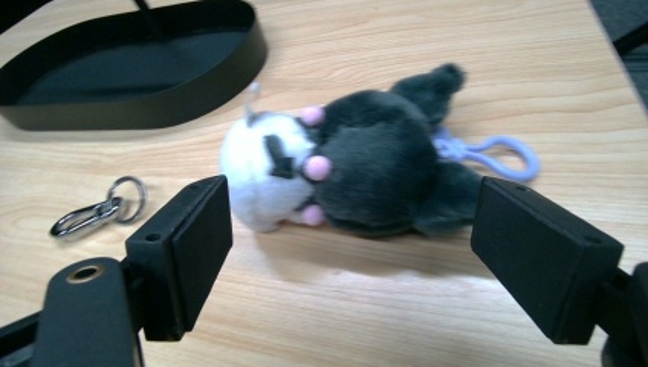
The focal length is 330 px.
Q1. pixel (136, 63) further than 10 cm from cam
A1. Yes

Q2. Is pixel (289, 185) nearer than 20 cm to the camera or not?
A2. Yes

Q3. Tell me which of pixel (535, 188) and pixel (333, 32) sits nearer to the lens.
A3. Pixel (535, 188)

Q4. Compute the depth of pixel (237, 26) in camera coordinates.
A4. About 33.1 cm

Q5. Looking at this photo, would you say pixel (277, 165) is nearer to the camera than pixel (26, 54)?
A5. Yes

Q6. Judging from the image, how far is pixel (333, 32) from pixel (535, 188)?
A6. About 21.2 cm

